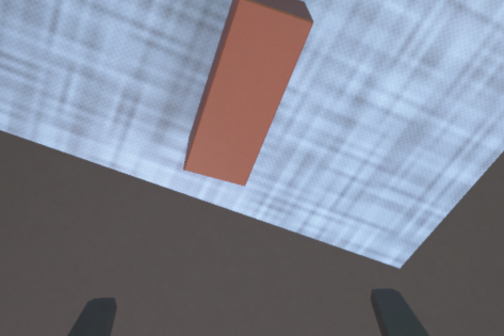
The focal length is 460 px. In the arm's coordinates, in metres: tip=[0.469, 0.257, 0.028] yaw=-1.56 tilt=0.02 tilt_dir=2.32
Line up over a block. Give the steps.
Block: at (246, 81)
Going straight down, the gripper lands at: (241, 121)
Gap right in the picture ≈ 0.002 m
Gap up in the picture ≈ 0.017 m
Picture right, in the arm's axes = (cos(yaw), sin(yaw)) = (cos(-1.56), sin(-1.56)) = (0.011, -1.000)
Picture up, in the arm's axes = (-sin(yaw), cos(yaw)) = (1.000, 0.011)
Move = gap right × picture right + gap up × picture up = 0.002 × (0.011, -1.000) + 0.017 × (1.000, 0.011) = (0.017, -0.002) m
Target = tip + move = (0.469, 0.257) + (0.017, -0.002) = (0.486, 0.255) m
Length of the move = √(0.017² + (-0.002)²) = 0.017 m
Lined up before the move (within 0.02 m)? 0.017 < 0.02, so yes
